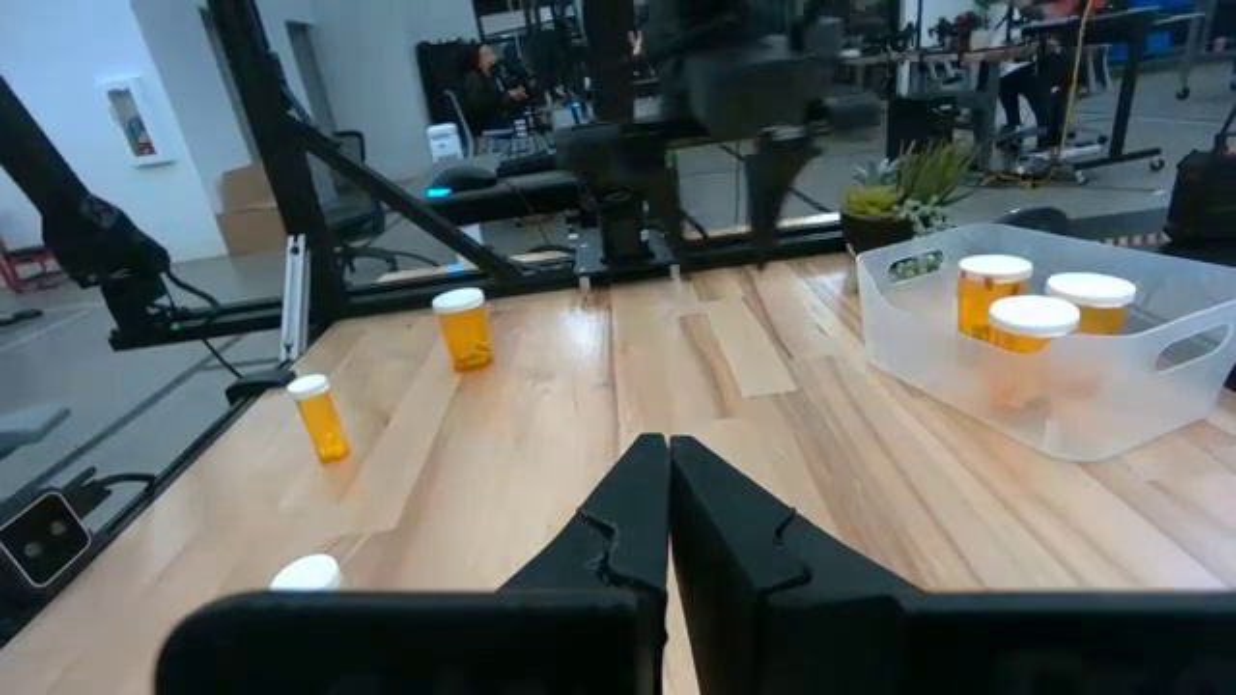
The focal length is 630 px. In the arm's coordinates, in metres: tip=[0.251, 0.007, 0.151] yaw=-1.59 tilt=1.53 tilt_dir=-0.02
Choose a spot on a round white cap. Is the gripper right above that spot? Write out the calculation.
Round white cap: pixel (1032, 315)
Spot straight below the gripper: below the picture
Error right in the picture ~ 0.221 m
Error up in the picture ~ 0.245 m
Picture right, in the arm's axes = (cos(yaw), sin(yaw)) = (cos(-1.59), sin(-1.59)) = (-0.019, -1.000)
Picture up, in the arm's axes = (-sin(yaw), cos(yaw)) = (1.000, -0.019)
Move = error right * picture right + error up * picture up = 0.221 * (-0.019, -1.000) + 0.245 * (1.000, -0.019) = (0.241, -0.226) m
Goal = tip + move = (0.251, 0.007) + (0.241, -0.226) = (0.492, -0.219) m
Distance to move = sqrt(0.241**2 + (-0.226)**2) = 0.330 m
Lined up (within 0.02 m)? 0.330 >= 0.02, so no
